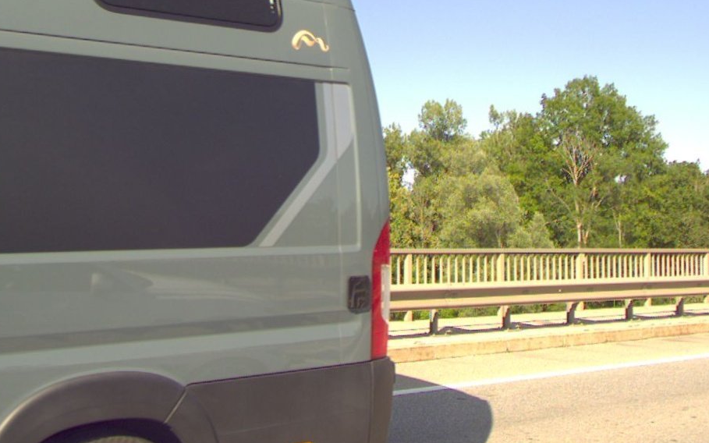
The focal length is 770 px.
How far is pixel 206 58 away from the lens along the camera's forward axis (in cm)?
288

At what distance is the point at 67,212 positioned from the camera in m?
2.48

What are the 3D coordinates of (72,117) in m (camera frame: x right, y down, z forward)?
(-0.96, -0.34, 2.52)

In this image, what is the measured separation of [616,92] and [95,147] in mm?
82403

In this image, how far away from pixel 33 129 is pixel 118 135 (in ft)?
1.00

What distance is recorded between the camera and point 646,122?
8081 centimetres

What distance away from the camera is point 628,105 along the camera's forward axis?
77.4 m

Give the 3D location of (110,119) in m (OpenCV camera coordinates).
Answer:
(-0.87, -0.35, 2.66)

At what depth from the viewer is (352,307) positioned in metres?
3.25

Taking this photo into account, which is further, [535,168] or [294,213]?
[535,168]

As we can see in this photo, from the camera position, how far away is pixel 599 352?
9439 millimetres

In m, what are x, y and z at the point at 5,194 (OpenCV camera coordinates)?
(-1.12, -0.08, 2.34)

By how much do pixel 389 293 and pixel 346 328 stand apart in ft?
0.96

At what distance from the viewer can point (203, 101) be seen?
2.82m

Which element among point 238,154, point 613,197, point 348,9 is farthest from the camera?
point 613,197

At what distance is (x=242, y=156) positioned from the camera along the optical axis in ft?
9.68

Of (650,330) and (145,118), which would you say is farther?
(650,330)

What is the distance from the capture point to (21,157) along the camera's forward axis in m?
2.40

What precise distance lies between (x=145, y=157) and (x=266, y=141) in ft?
1.78

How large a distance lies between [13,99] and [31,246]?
481 millimetres

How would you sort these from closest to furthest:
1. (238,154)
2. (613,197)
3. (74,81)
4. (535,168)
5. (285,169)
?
1. (74,81)
2. (238,154)
3. (285,169)
4. (613,197)
5. (535,168)

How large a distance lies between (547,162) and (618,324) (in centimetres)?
7023
